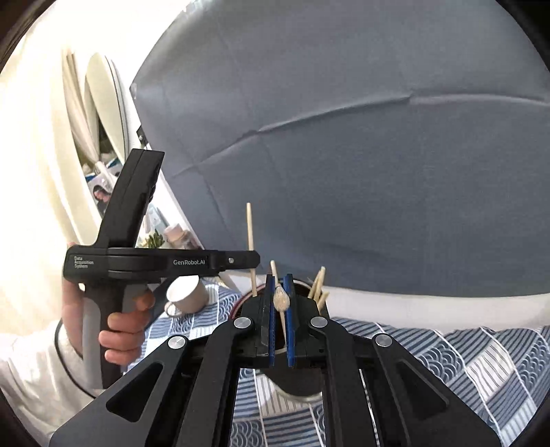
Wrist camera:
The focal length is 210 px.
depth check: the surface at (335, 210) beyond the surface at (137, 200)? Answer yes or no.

Yes

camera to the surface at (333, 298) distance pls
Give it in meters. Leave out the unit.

0.396

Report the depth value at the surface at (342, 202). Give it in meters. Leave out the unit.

0.280

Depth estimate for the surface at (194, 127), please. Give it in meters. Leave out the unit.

0.350

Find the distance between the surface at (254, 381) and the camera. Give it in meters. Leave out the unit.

0.283

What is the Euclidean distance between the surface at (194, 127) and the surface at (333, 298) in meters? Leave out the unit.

0.431

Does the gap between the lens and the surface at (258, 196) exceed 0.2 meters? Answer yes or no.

Yes

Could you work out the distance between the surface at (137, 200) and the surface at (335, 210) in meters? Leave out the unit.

0.250

